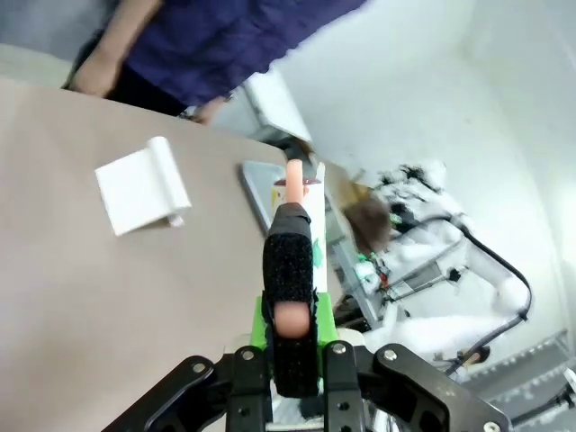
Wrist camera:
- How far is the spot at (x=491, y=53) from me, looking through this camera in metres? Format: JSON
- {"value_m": 2.512}
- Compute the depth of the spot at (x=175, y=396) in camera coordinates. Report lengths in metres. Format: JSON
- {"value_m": 0.086}
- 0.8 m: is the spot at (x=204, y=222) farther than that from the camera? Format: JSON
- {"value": false}
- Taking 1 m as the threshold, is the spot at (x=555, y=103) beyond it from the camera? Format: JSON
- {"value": true}
